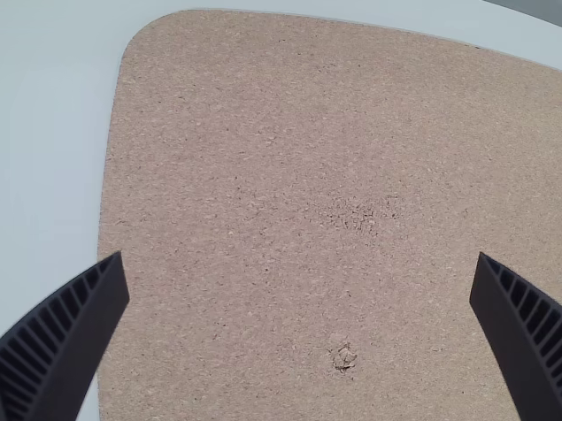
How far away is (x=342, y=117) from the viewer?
25.3 cm

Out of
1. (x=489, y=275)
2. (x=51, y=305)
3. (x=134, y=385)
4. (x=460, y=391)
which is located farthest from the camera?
(x=460, y=391)

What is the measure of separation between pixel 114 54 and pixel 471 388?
26.8 centimetres

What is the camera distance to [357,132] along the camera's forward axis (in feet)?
0.829

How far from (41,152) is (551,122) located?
315 mm

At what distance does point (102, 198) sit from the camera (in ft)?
0.737

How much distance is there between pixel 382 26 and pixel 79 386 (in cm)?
25.9

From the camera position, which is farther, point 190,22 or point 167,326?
point 190,22

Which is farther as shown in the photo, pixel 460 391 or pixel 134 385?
pixel 460 391

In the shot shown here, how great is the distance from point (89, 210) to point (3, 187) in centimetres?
5.6

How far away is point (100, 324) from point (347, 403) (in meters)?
0.149

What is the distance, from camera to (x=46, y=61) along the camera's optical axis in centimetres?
23.6

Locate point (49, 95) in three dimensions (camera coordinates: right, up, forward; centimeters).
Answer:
(-12.9, 6.3, 23.2)

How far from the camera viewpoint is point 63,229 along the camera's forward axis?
0.219 m

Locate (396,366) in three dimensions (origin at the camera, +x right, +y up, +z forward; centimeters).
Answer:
(5.7, -7.8, 22.8)

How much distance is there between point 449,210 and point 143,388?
18.2 cm

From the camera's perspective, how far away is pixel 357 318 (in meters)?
0.230

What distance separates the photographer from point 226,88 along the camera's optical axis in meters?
0.247

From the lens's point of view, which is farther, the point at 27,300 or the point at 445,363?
the point at 445,363

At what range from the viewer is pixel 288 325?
225 mm

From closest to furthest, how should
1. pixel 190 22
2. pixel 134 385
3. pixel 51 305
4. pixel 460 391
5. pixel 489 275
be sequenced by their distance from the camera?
pixel 51 305, pixel 489 275, pixel 134 385, pixel 460 391, pixel 190 22

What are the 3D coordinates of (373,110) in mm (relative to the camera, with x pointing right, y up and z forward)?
(50, 54, 257)

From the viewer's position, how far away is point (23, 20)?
240 mm
